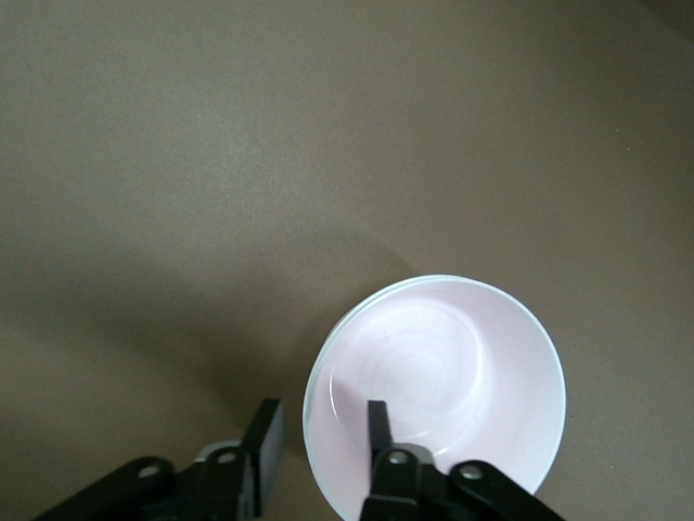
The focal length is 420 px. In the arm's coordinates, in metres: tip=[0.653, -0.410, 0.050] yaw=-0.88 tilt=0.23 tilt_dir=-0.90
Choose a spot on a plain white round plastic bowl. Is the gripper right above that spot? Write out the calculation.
Plain white round plastic bowl: at (463, 366)
Spot straight below the gripper: (315, 400)
Offset right in the image ≈ 0.075 m
Offset up in the image ≈ 0.006 m
Image right, in the arm's axes = (cos(yaw), sin(yaw)) = (cos(-0.88), sin(-0.88)) = (0.637, -0.771)
Image up, in the arm's axes = (-sin(yaw), cos(yaw)) = (0.771, 0.637)
Move = offset right × image right + offset up × image up = 0.075 × (0.637, -0.771) + 0.006 × (0.771, 0.637) = (0.052, -0.054) m
New position = tip + move = (0.653, -0.410) + (0.052, -0.054) = (0.705, -0.464) m
Distance to move = √(0.052² + (-0.054)²) = 0.075 m
Lined up (within 0.02 m)? 0.075 ≥ 0.02, so no
